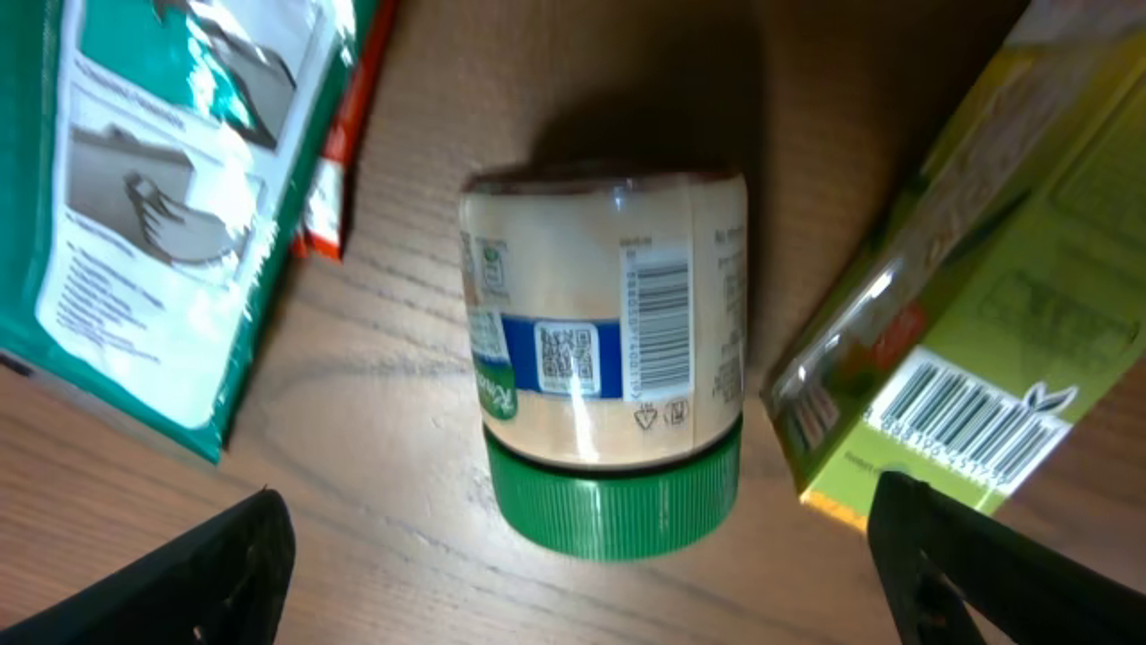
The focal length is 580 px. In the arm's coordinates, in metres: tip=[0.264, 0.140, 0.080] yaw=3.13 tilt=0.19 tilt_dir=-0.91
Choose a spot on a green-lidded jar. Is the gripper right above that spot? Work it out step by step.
Green-lidded jar: at (606, 249)
Going straight down, the gripper lands at: (582, 456)
Gap right in the picture ≈ 0.004 m
Gap up in the picture ≈ 0.043 m
Picture right, in the arm's axes = (cos(yaw), sin(yaw)) = (cos(3.13), sin(3.13)) = (-1.000, 0.012)
Picture up, in the arm's axes = (-sin(yaw), cos(yaw)) = (-0.012, -1.000)
Move = gap right * picture right + gap up * picture up = 0.004 * (-1.000, 0.012) + 0.043 * (-0.012, -1.000) = (-0.005, -0.043) m
Target = tip + move = (0.264, 0.140) + (-0.005, -0.043) = (0.259, 0.097) m
Length of the move = sqrt((-0.005)^2 + (-0.043)^2) = 0.043 m
Lined up (within 0.02 m)? 0.043 >= 0.02, so no
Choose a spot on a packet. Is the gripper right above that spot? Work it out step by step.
Packet: at (172, 95)
Going straight down, the gripper lands at: (582, 456)
Gap right in the picture ≈ -0.108 m
Gap up in the picture ≈ 0.074 m
Picture right, in the arm's axes = (cos(yaw), sin(yaw)) = (cos(3.13), sin(3.13)) = (-1.000, 0.012)
Picture up, in the arm's axes = (-sin(yaw), cos(yaw)) = (-0.012, -1.000)
Move = gap right * picture right + gap up * picture up = -0.108 * (-1.000, 0.012) + 0.074 * (-0.012, -1.000) = (0.107, -0.075) m
Target = tip + move = (0.264, 0.140) + (0.107, -0.075) = (0.371, 0.065) m
Length of the move = sqrt(0.107^2 + (-0.075)^2) = 0.131 m
Lined up (within 0.02 m)? 0.131 >= 0.02, so no
